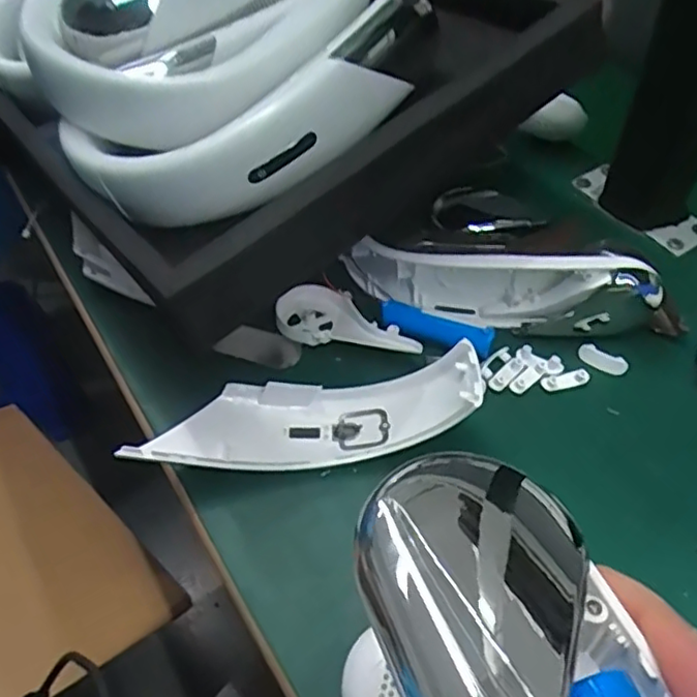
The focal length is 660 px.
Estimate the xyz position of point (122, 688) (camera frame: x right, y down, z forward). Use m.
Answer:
(-0.218, 0.327, 0.635)

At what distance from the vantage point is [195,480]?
1.109 ft

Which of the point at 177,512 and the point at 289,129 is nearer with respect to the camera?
the point at 289,129

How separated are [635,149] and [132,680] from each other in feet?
2.094

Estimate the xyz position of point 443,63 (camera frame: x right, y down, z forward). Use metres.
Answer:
(0.056, -0.169, 0.392)

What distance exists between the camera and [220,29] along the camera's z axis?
0.397 meters

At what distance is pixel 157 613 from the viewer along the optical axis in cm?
71.1

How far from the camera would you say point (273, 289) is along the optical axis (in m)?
0.333

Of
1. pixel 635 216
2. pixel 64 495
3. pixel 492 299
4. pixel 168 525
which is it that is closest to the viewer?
pixel 492 299

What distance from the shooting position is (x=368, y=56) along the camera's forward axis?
36.6cm

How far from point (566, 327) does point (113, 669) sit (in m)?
0.535

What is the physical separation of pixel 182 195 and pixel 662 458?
285 millimetres

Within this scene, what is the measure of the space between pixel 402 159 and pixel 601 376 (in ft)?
0.568

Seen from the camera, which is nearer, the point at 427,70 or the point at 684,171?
the point at 427,70

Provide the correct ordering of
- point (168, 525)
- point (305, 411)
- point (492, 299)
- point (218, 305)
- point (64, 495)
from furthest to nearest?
point (168, 525) > point (64, 495) > point (492, 299) > point (305, 411) > point (218, 305)

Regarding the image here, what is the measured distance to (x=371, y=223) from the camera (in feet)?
1.126

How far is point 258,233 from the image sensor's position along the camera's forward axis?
29.6cm

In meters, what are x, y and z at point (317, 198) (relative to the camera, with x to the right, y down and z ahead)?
(-0.014, -0.069, 0.302)

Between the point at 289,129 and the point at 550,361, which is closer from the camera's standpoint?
the point at 289,129

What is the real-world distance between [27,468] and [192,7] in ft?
1.814

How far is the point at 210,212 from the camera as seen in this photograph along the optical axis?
0.348 metres

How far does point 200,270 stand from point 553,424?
206mm

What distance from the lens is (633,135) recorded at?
1.428 ft
